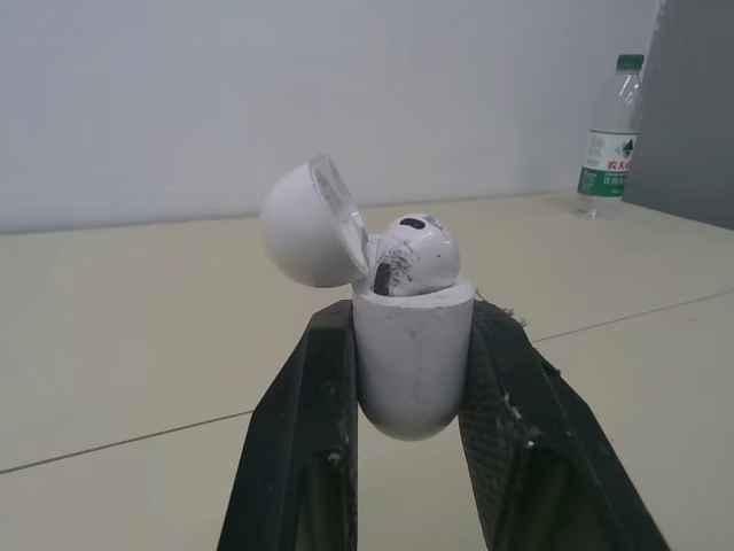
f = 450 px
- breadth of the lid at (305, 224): 0.7 inches
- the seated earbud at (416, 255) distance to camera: 2.9 inches
